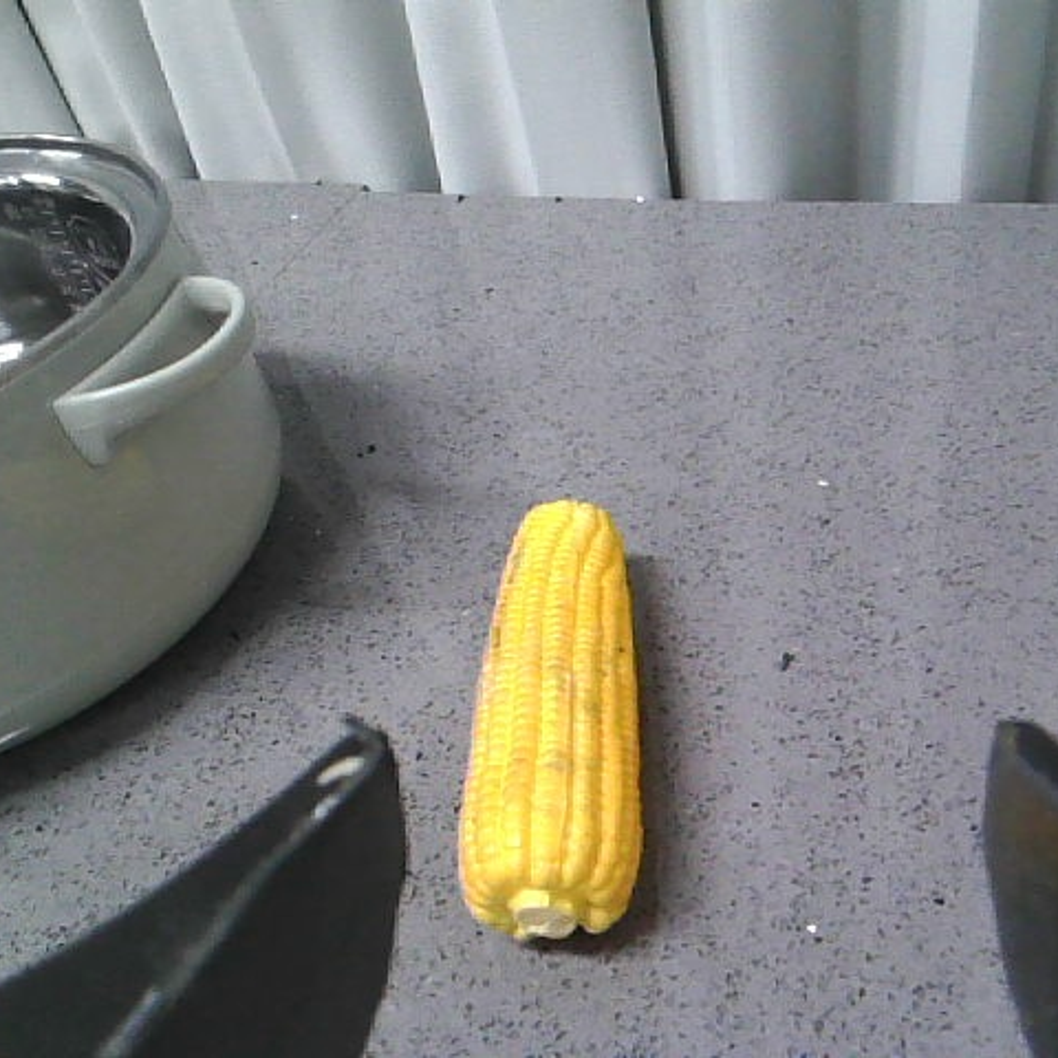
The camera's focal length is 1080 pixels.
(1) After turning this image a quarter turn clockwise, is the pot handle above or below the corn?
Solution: above
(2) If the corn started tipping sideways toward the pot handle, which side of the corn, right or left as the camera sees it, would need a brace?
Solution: left
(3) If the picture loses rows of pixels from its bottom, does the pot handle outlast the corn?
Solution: yes
